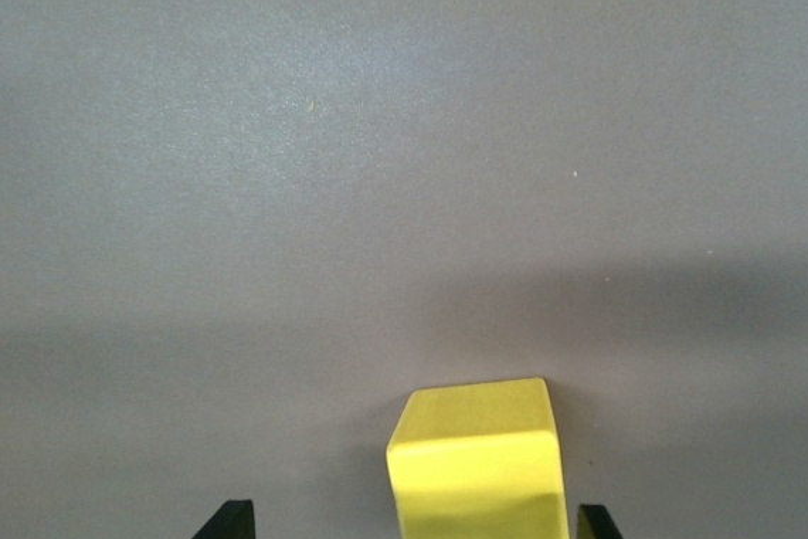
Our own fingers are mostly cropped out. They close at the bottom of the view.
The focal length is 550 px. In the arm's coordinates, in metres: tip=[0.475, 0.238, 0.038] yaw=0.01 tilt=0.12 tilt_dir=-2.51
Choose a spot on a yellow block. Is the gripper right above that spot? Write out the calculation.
Yellow block: pixel (482, 488)
Spot straight below the gripper: (421, 518)
Offset right in the image ≈ 0.019 m
Offset up in the image ≈ 0.016 m
Image right, in the arm's axes = (cos(yaw), sin(yaw)) = (cos(0.01), sin(0.01)) = (1.000, 0.010)
Image up, in the arm's axes = (-sin(yaw), cos(yaw)) = (-0.010, 1.000)
Move = offset right · image right + offset up · image up = 0.019 · (1.000, 0.010) + 0.016 · (-0.010, 1.000) = (0.019, 0.016) m
New position = tip + move = (0.475, 0.238) + (0.019, 0.016) = (0.494, 0.254) m
Distance to move = √(0.019² + 0.016²) = 0.025 m
Lined up (within 0.02 m)? 0.025 ≥ 0.02, so no
